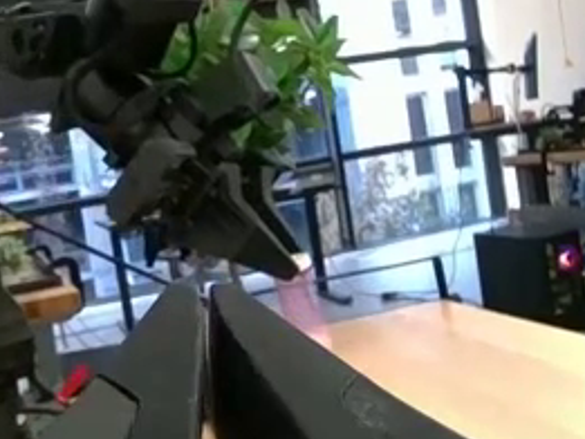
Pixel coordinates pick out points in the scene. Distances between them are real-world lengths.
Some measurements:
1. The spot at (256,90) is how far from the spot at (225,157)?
Approximately 4.6 cm
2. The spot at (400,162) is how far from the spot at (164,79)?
Approximately 492.6 cm
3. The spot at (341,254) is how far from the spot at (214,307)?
Approximately 516.2 cm
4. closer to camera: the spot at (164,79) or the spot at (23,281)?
The spot at (164,79)
